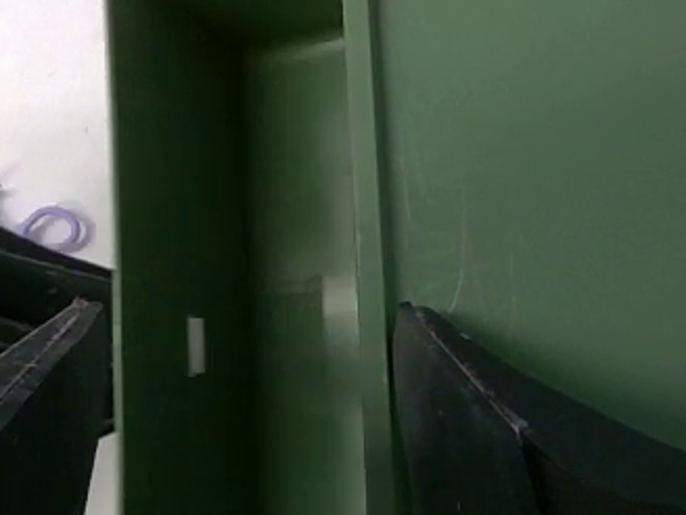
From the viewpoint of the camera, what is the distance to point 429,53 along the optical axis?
6.32 inches

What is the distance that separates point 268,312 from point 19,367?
13.1cm

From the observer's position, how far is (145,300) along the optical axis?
0.20 m

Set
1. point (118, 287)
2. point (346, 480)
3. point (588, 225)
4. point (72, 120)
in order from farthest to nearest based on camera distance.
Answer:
1. point (72, 120)
2. point (346, 480)
3. point (118, 287)
4. point (588, 225)

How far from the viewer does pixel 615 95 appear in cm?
14.8

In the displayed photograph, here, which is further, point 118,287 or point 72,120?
point 72,120

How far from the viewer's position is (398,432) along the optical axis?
6.10 inches

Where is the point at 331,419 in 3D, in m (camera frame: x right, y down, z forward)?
(-0.004, 0.044, 0.229)

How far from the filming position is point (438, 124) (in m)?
0.16

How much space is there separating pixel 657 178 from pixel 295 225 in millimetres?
113

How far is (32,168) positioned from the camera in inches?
17.78

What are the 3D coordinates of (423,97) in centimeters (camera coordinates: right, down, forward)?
(1.5, -3.1, 16.0)

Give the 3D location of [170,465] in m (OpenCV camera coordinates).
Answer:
(-0.041, 0.050, 0.197)

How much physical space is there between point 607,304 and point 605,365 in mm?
10

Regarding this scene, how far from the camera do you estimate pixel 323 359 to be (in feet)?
0.76

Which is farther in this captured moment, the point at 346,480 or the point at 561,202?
the point at 346,480

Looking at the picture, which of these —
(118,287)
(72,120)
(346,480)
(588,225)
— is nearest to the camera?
(588,225)

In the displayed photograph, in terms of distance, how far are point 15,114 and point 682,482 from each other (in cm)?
45.6

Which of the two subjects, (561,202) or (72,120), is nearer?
(561,202)

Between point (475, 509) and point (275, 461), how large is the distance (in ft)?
0.47

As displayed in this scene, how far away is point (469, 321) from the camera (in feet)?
0.50

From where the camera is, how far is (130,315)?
0.19m

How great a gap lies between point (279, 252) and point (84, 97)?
25.9 centimetres
